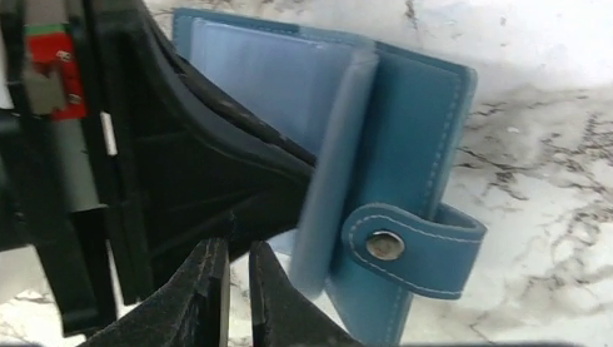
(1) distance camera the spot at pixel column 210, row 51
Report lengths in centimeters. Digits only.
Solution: 23.0
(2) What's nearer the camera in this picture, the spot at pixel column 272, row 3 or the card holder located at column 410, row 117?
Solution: card holder located at column 410, row 117
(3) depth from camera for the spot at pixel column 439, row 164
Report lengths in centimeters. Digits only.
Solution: 16.8
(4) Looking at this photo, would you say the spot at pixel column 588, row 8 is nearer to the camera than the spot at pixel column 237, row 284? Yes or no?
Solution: Yes.
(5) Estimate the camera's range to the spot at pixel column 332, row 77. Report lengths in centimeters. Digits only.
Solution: 20.6
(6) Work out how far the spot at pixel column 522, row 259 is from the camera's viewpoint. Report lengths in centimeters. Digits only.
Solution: 21.9
